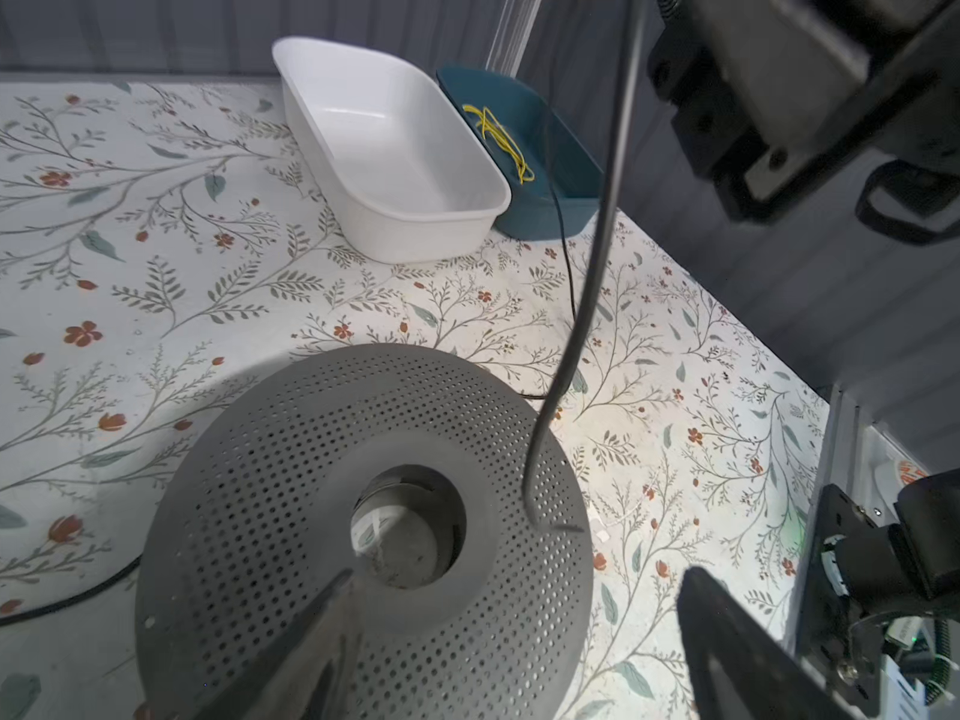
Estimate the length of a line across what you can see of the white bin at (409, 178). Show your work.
Physical size ≈ 24.8 cm
Edge pixels: (337, 43), (451, 257)
Apparent size = √((451 − 337)² + (257 − 43)²) = 242 px
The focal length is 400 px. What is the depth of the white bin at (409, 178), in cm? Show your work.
Depth = focal length × physical size / apparent size = 400 × 24.8 / 242 = 41.0 cm
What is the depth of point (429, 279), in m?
0.381
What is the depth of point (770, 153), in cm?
12.0
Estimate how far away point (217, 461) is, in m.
0.176
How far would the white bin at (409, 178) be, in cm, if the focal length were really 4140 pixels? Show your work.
Depth = focal length × physical size / apparent size = 4140 × 24.8 / 242 = 424.3 cm
